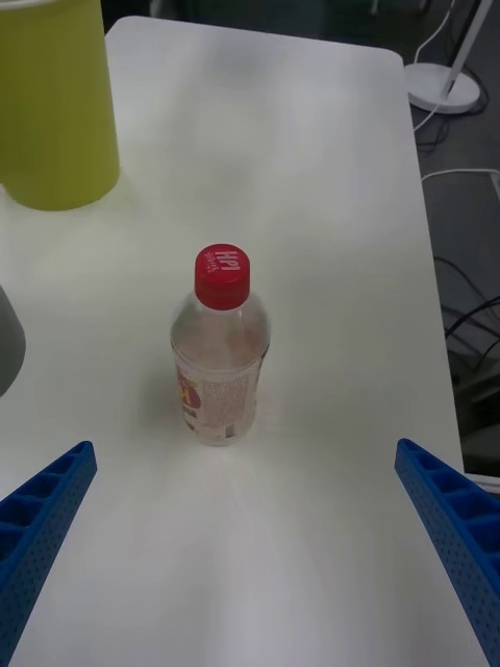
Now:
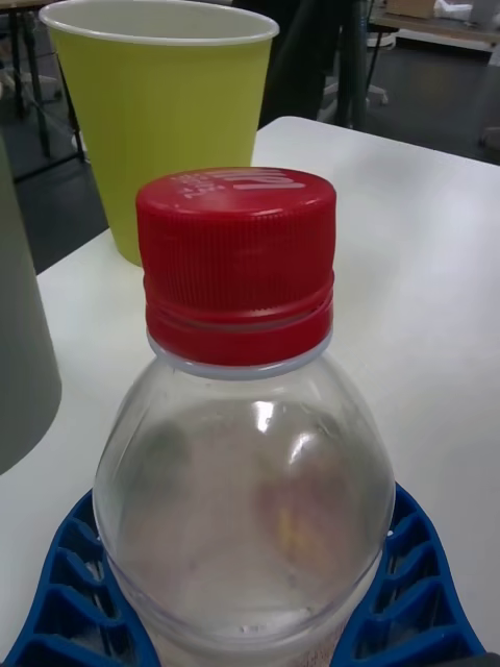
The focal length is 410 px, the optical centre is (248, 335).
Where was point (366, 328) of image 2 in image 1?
[242, 217]
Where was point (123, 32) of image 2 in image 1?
out of view
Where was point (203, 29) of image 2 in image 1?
out of view
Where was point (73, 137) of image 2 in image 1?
out of view
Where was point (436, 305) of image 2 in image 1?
[292, 186]
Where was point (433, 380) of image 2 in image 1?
[297, 244]
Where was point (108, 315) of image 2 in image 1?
[32, 258]
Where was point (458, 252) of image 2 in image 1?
[304, 136]
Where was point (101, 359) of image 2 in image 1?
[42, 294]
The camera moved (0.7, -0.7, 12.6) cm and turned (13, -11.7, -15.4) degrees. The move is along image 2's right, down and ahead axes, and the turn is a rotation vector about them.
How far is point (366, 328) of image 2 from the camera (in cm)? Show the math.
Match in image 1: (242, 217)
Lens distortion: small
With the camera's turn undone = (242, 217) rotated by (-13, 11.7, 15.4) degrees = (344, 324)
Shift in x = 344 - 366 = -22 px
Pixels from centre = 344 - 248 = 96 px
Depth = (focal length · move right - pixels from centre · move ahead) / shift = (410 · 0.7 - 96 · 12.6) / (-22) = (287 - 1209.6) / (-22) = -922.6 / (-22) = 41.9 cm
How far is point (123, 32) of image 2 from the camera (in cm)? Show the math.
Match in image 1: out of view, so can't triangulate
Estimated depth ≈ 42.8 cm
